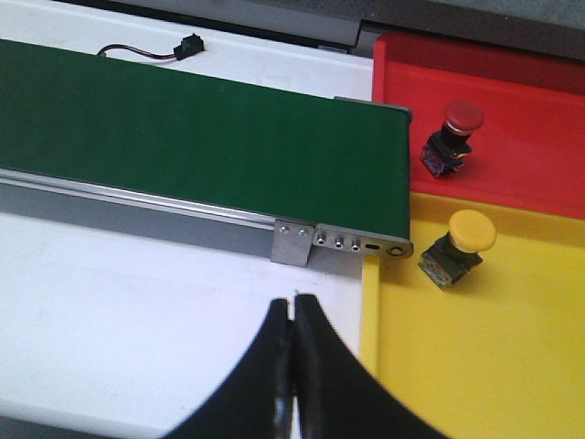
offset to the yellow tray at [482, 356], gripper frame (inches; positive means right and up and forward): 6, -7, 8
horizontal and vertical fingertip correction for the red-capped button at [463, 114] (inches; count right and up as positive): 6, 0
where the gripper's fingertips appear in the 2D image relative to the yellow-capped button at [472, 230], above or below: below
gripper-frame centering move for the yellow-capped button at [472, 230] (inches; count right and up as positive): 6, -3
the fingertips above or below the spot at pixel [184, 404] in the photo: above
